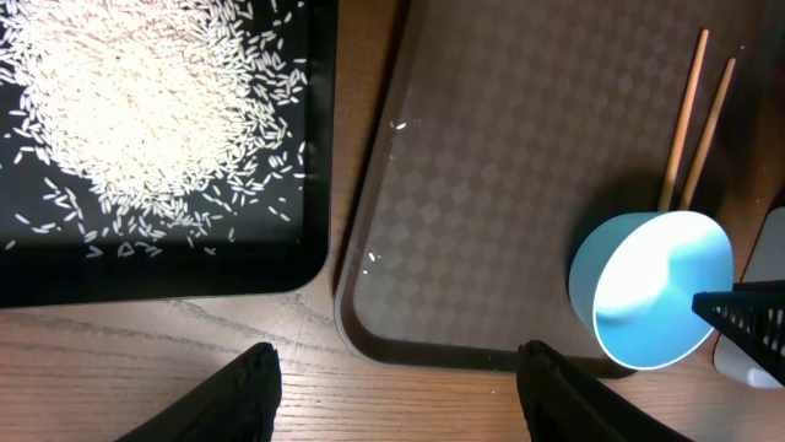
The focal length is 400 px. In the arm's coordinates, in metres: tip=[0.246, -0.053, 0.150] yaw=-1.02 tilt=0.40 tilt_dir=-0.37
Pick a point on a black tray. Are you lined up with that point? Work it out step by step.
Black tray: pixel (274, 258)
Going straight down, the gripper lands at: (311, 227)
Error right in the picture ~ -0.022 m
Error up in the picture ~ -0.021 m
Picture right, in the arm's axes = (cos(yaw), sin(yaw)) = (cos(-1.02), sin(-1.02)) = (0.523, -0.852)
Picture up, in the arm's axes = (-sin(yaw), cos(yaw)) = (0.852, 0.523)
Move = error right * picture right + error up * picture up = -0.022 * (0.523, -0.852) + (-0.021) * (0.852, 0.523) = (-0.029, 0.008) m
New position = tip + move = (0.246, -0.053) + (-0.029, 0.008) = (0.217, -0.045) m
Length of the move = sqrt((-0.029)**2 + 0.008**2) = 0.030 m
Lined up (within 0.02 m)? 0.030 >= 0.02, so no
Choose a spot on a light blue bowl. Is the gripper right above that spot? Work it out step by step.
Light blue bowl: pixel (655, 257)
Going straight down, the gripper lands at: (311, 227)
Error right in the picture ~ 0.276 m
Error up in the picture ~ -0.044 m
Picture right, in the arm's axes = (cos(yaw), sin(yaw)) = (cos(-1.02), sin(-1.02)) = (0.523, -0.852)
Picture up, in the arm's axes = (-sin(yaw), cos(yaw)) = (0.852, 0.523)
Move = error right * picture right + error up * picture up = 0.276 * (0.523, -0.852) + (-0.044) * (0.852, 0.523) = (0.107, -0.258) m
New position = tip + move = (0.246, -0.053) + (0.107, -0.258) = (0.353, -0.311) m
Length of the move = sqrt(0.107**2 + (-0.258)**2) = 0.279 m
Lined up (within 0.02 m)? 0.279 >= 0.02, so no
